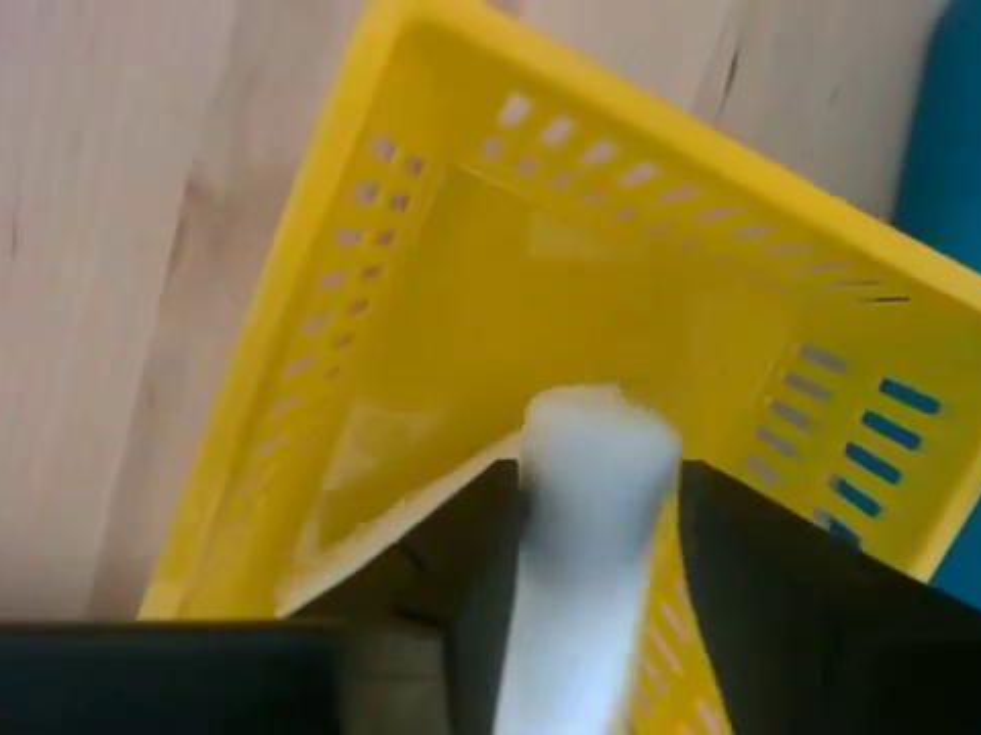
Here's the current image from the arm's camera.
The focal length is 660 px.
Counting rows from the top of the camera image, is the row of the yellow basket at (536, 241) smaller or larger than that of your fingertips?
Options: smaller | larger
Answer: smaller
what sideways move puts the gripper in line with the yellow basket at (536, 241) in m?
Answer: Left by 0.012 m
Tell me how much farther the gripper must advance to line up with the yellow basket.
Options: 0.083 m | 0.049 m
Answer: 0.049 m
